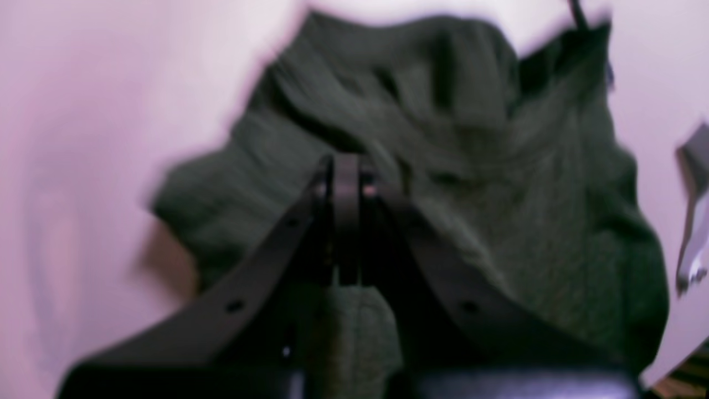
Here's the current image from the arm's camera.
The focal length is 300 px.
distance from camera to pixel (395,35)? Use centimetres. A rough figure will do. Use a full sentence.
The depth of pixel (395,35) is 22 cm.

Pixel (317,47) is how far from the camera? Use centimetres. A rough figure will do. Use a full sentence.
The distance from the camera to pixel (317,47) is 20 cm.

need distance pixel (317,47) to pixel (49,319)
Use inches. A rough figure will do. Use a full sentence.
The 3D distance between pixel (317,47) and pixel (49,319) comes to 9 in.

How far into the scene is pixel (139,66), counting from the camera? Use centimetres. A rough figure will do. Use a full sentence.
From the viewpoint of this photo, pixel (139,66) is 18 cm away.

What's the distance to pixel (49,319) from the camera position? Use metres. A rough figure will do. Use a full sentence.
The distance from the camera to pixel (49,319) is 0.17 m.

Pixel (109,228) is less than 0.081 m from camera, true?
Nope.

